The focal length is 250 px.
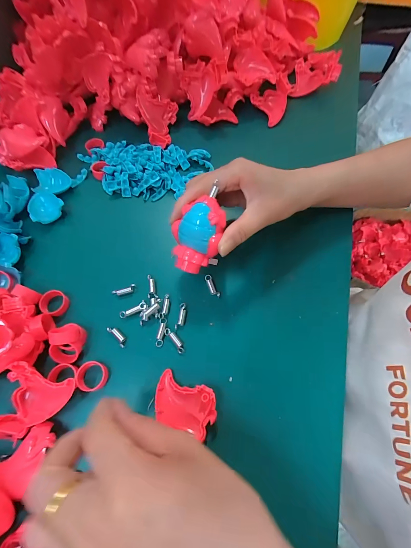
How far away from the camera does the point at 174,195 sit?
0.327 metres

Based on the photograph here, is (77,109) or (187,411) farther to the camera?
(77,109)

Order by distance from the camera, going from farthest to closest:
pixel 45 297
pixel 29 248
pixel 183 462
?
1. pixel 29 248
2. pixel 45 297
3. pixel 183 462

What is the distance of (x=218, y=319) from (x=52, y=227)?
0.234 meters

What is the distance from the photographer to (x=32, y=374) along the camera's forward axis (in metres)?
0.215

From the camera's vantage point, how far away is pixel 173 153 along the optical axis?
35.2 cm

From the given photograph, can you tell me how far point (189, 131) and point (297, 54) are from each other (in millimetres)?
229

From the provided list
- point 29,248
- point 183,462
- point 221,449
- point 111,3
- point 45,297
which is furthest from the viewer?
point 111,3

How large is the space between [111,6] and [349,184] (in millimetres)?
384

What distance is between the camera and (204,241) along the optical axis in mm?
222

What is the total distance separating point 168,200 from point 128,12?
255 mm

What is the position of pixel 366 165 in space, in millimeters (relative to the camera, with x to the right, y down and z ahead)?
(171, -115, 270)

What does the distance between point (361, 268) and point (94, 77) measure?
830 mm

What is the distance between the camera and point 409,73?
53.3 centimetres

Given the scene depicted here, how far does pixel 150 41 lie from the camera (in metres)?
0.326

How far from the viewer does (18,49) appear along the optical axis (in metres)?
0.334

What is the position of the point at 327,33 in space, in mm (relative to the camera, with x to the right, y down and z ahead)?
(211, -414, 437)

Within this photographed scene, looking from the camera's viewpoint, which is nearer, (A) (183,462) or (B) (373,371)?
(A) (183,462)

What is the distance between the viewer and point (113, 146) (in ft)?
1.196

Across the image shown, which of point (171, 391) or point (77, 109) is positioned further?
point (77, 109)

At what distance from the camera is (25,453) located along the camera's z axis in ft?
0.651

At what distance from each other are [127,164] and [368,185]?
281 mm

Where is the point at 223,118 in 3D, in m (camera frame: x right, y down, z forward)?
(0.026, -0.235, 0.384)
